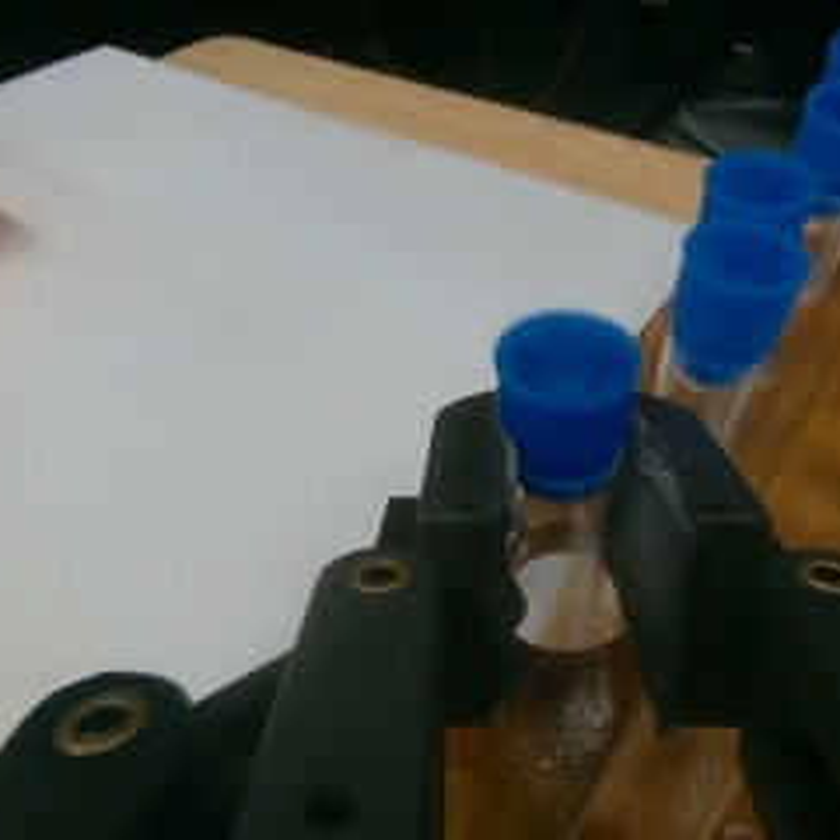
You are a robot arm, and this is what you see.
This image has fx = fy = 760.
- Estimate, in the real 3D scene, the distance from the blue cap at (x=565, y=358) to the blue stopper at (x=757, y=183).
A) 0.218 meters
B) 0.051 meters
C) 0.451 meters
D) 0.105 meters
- B
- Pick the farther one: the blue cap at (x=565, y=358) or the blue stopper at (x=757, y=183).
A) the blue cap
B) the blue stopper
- B
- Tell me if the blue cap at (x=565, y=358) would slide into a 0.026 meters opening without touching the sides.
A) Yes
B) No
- A
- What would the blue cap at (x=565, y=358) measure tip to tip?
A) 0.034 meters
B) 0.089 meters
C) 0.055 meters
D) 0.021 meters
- D
